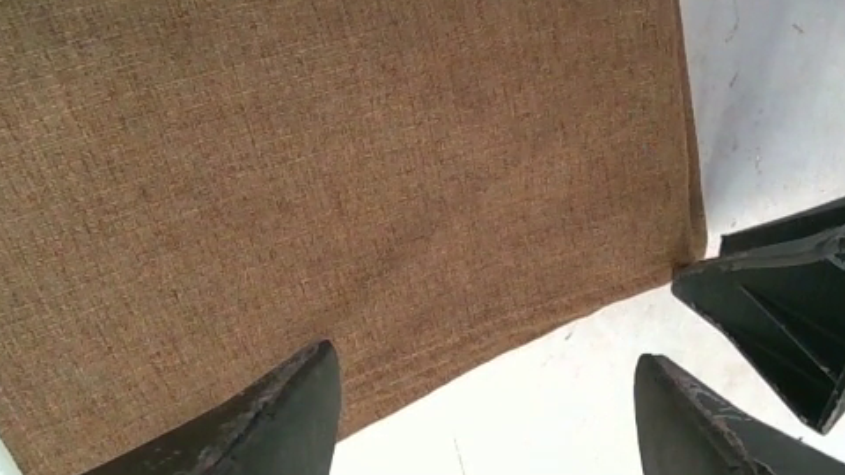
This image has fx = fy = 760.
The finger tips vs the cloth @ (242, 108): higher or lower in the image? The finger tips are lower in the image.
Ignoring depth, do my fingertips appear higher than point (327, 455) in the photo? Yes.
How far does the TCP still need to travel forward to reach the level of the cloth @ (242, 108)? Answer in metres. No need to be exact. 0.10 meters.
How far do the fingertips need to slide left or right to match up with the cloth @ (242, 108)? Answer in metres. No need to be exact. 0.07 meters to the left, more or less.
